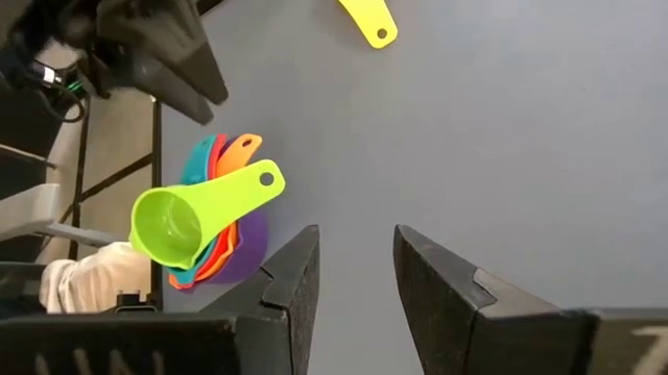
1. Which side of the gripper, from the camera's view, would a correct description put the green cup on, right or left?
left
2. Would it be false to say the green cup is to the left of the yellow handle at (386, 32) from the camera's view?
no
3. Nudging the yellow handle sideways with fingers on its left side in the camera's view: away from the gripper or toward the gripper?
away from the gripper
